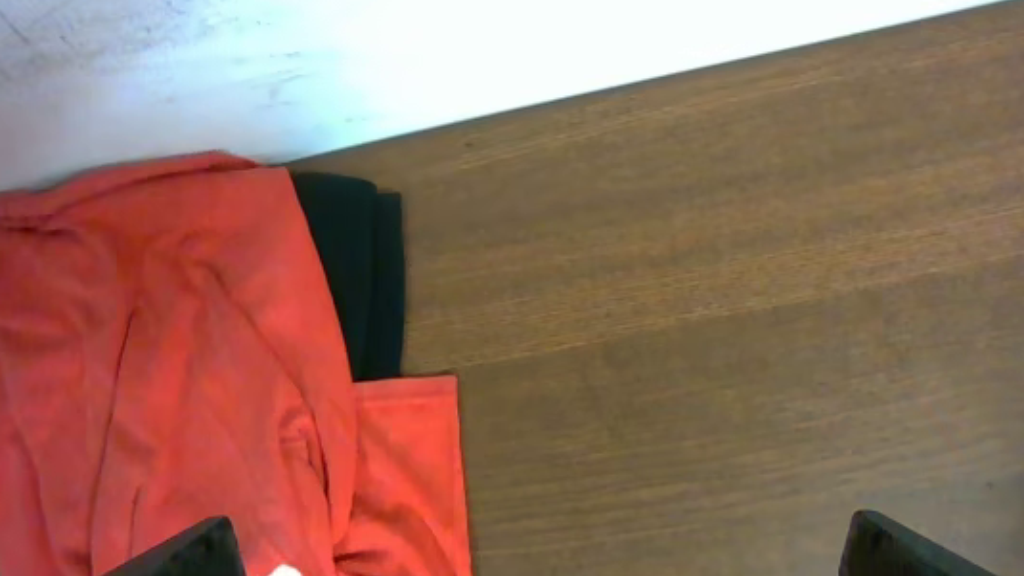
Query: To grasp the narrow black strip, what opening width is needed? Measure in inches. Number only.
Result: 1.8
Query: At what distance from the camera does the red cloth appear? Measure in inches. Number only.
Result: 13.2
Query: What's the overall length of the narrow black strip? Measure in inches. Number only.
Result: 4.7
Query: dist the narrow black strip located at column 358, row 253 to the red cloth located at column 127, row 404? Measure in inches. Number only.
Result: 5.9
